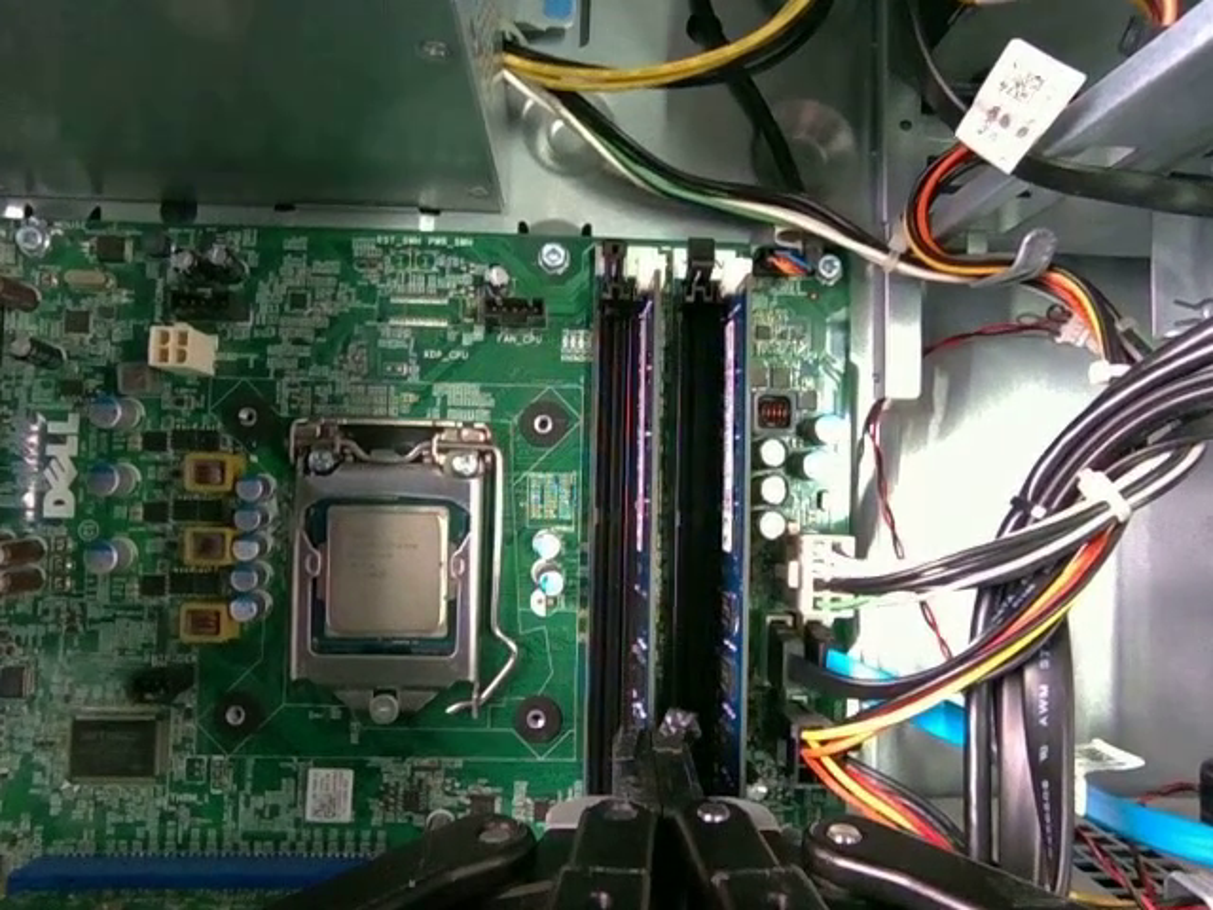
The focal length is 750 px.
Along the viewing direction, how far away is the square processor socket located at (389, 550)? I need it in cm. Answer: 18.5 centimetres.
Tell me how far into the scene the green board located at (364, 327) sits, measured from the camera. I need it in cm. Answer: 19.3 centimetres.
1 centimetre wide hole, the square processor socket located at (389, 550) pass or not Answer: No.
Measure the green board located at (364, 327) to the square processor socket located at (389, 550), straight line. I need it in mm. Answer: 58 millimetres.
